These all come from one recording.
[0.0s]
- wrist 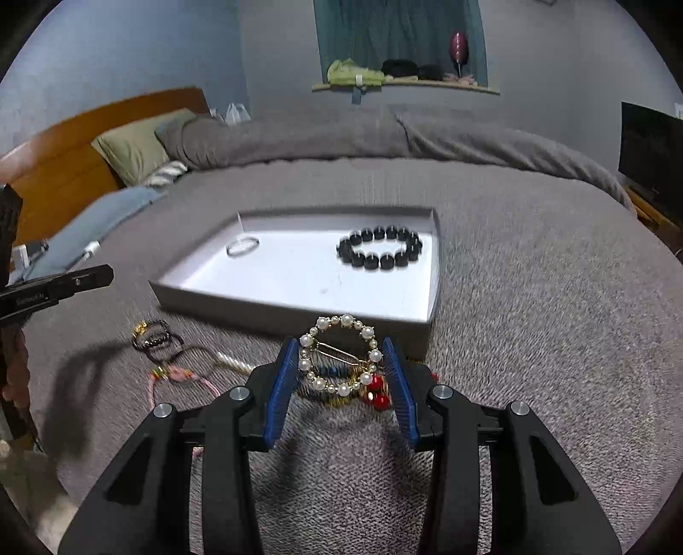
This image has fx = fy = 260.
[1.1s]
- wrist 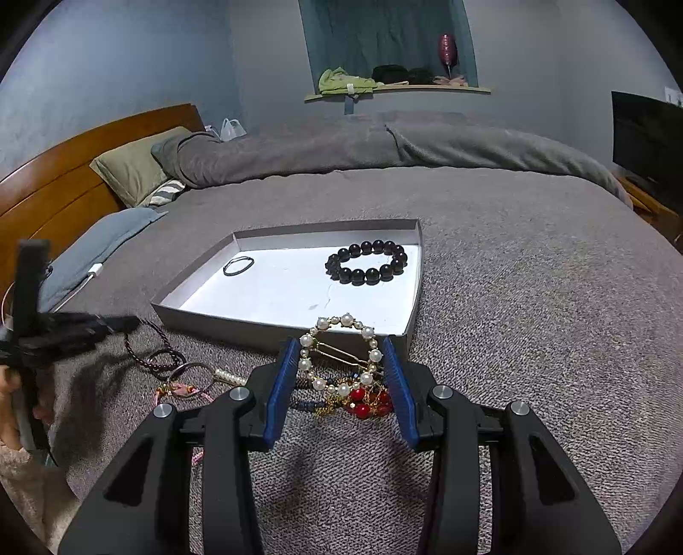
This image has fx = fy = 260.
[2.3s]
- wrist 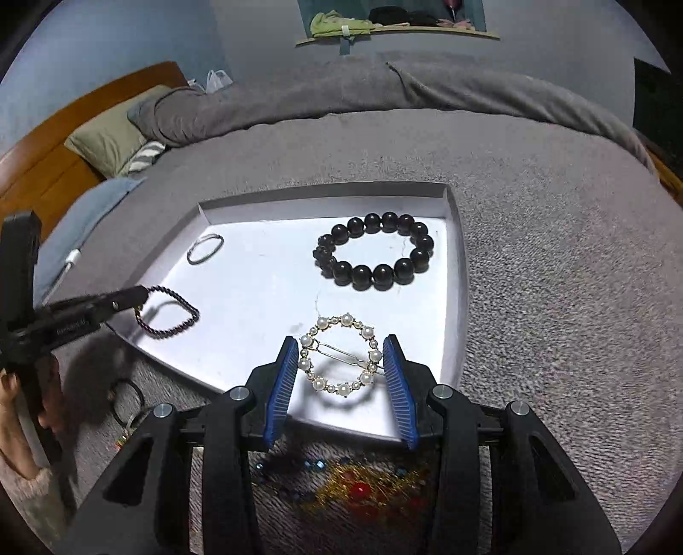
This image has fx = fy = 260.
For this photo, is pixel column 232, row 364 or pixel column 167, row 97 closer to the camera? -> Pixel column 232, row 364
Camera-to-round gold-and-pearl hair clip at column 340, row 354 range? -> 14.9 centimeters
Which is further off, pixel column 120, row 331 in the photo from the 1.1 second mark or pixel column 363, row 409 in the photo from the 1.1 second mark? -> Pixel column 120, row 331 in the photo from the 1.1 second mark
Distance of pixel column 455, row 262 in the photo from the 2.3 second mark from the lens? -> 16.1 centimeters
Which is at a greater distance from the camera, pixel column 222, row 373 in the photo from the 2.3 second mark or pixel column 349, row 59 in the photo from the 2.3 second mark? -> Pixel column 349, row 59 in the photo from the 2.3 second mark
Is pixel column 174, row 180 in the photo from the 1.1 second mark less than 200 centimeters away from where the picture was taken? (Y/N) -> Y
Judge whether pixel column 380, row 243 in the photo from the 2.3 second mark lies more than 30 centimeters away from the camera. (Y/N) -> N
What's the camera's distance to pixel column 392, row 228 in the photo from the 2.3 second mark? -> 21.7 centimeters
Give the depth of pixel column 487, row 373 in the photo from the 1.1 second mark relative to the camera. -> 15.6 centimeters
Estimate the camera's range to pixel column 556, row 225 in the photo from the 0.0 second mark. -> 29.7 centimeters
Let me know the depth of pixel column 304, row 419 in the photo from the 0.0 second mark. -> 14.1 centimeters
